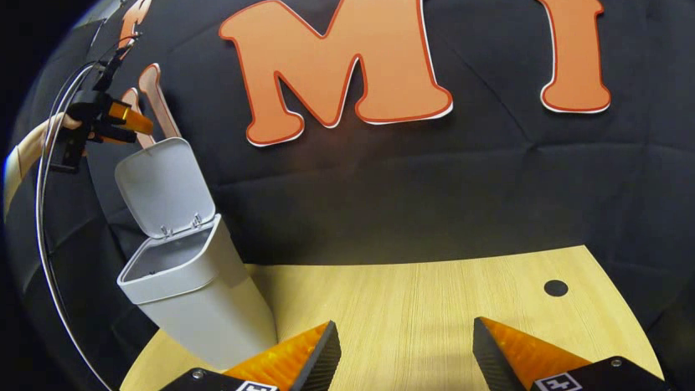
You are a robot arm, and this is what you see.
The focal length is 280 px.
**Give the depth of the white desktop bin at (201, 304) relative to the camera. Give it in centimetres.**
The photo places the white desktop bin at (201, 304) at a depth of 34.5 centimetres.

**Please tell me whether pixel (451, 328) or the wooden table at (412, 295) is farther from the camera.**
For pixel (451, 328) versus the wooden table at (412, 295), the deeper object is the wooden table at (412, 295).

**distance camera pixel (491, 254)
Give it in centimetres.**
The range from the camera to pixel (491, 254) is 55.6 centimetres.

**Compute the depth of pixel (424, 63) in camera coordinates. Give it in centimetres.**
Pixel (424, 63) sits 35.2 centimetres from the camera.

